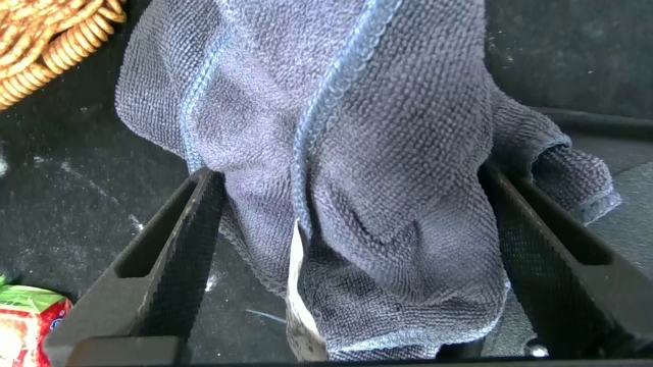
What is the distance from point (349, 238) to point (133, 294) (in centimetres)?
5.0

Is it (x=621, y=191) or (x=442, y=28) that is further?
(x=621, y=191)

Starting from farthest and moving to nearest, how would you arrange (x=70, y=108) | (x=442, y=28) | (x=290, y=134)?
1. (x=70, y=108)
2. (x=290, y=134)
3. (x=442, y=28)

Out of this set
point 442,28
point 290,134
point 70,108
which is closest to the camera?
point 442,28

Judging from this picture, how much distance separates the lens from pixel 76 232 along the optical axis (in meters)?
0.13

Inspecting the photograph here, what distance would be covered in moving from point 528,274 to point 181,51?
0.12 metres

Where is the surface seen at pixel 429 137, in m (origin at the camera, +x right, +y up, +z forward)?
(0.024, 0.010, 0.074)

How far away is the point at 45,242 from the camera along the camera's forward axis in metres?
0.13

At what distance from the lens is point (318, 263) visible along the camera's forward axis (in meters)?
0.10

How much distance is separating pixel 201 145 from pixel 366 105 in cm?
5.7

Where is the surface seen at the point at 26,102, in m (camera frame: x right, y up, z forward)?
(-0.110, 0.030, 0.122)

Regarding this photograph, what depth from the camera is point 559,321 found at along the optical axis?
0.247 ft

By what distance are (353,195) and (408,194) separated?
13mm

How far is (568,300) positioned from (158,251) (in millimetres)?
96

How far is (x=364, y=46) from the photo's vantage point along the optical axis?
70 mm

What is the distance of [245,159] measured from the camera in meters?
0.10

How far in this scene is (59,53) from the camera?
0.363ft

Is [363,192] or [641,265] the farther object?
[641,265]

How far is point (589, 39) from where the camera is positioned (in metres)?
0.12

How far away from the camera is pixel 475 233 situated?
0.290ft

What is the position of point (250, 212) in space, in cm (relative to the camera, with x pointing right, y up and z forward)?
(-2.2, -1.0, 10.4)

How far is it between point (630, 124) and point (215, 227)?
0.15 meters

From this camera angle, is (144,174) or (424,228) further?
(144,174)
